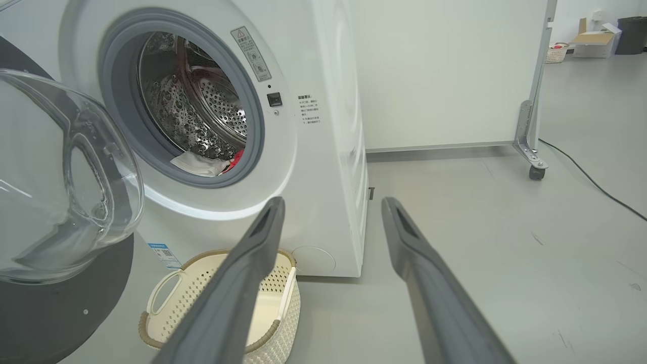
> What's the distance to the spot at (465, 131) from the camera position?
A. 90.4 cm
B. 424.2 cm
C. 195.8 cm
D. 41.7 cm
A
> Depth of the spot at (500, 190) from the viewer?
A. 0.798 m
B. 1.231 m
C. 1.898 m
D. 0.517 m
A
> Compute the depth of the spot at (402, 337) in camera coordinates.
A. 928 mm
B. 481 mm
B
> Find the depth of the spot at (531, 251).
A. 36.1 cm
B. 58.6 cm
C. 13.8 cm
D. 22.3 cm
B
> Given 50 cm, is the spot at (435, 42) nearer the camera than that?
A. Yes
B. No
B
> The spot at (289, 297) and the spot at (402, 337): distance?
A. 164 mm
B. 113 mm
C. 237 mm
C
